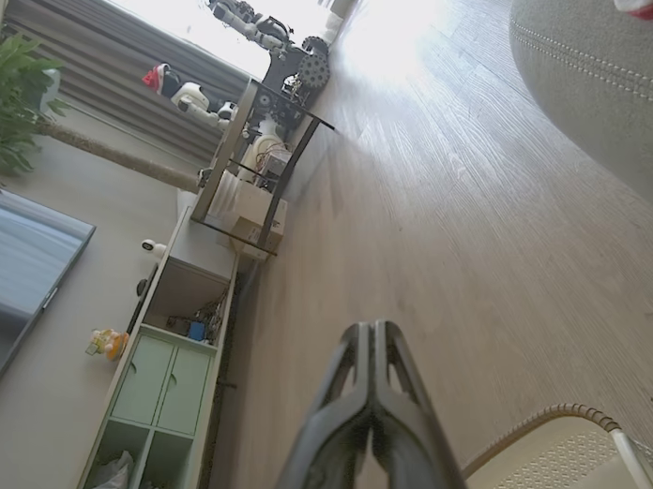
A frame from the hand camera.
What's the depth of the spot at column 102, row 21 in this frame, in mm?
3521 millimeters or so.

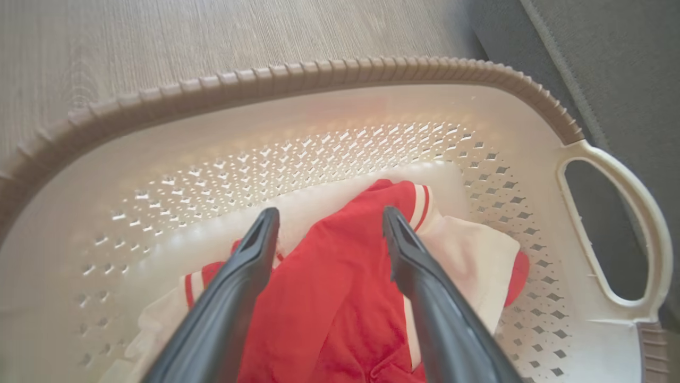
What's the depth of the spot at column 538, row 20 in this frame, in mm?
273 millimeters or so.

